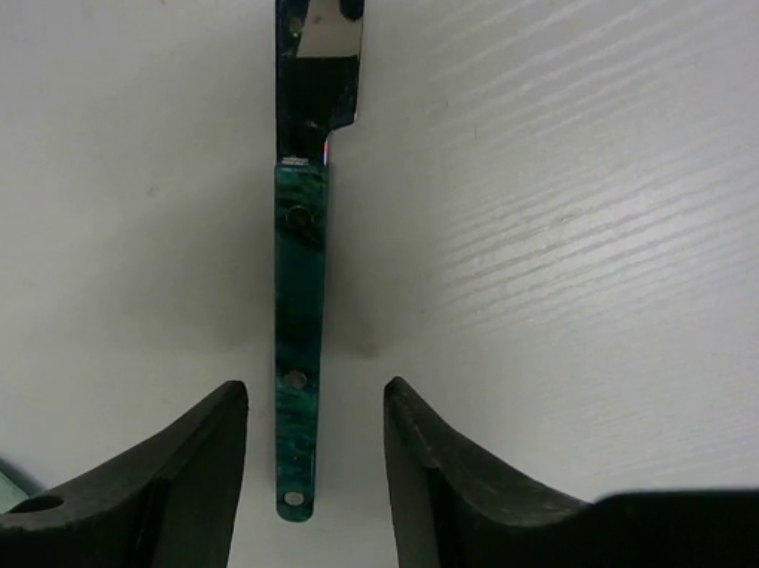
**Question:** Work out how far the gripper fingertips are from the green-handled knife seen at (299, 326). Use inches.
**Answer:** ~0.7 inches.

